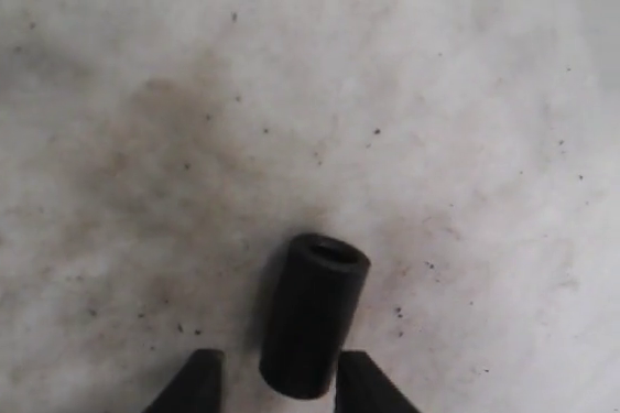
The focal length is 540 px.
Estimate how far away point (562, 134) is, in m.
0.152
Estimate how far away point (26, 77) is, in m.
0.083
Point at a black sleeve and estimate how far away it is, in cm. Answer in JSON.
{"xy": [315, 314], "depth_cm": 11.4}
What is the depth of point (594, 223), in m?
0.180
